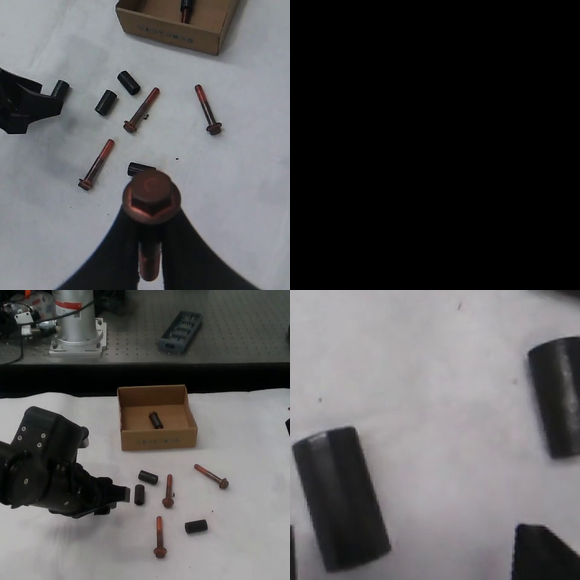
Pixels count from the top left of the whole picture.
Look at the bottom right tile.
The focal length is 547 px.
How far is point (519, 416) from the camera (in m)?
0.162
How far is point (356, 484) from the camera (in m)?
0.136
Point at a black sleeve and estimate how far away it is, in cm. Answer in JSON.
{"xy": [339, 499], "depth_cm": 13.2}
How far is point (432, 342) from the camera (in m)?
0.159
